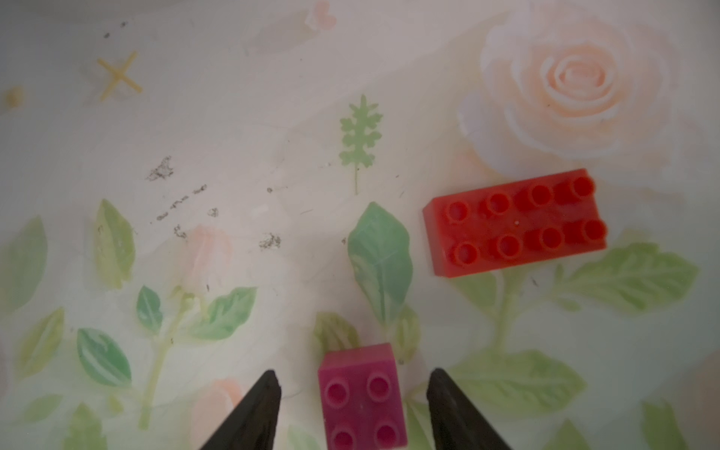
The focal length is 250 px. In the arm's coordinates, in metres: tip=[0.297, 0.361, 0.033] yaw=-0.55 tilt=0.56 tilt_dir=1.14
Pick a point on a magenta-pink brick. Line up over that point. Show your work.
Magenta-pink brick: pixel (358, 372)
Where the gripper would land: (355, 378)
Offset right in the image ~ 0.001 m
Offset up in the image ~ 0.002 m
Image right, in the arm's axes = (cos(yaw), sin(yaw)) = (cos(-0.55), sin(-0.55)) = (0.853, -0.523)
Image up, in the arm's axes = (-sin(yaw), cos(yaw)) = (0.523, 0.853)
Move = offset right * image right + offset up * image up = 0.001 * (0.853, -0.523) + 0.002 * (0.523, 0.853) = (0.002, 0.001) m
Target = tip + move = (0.297, 0.361) + (0.002, 0.001) = (0.299, 0.362) m
Distance to move = sqrt(0.002**2 + 0.001**2) = 0.002 m
Lined up before moving (within 0.02 m)? 0.002 < 0.02, so yes
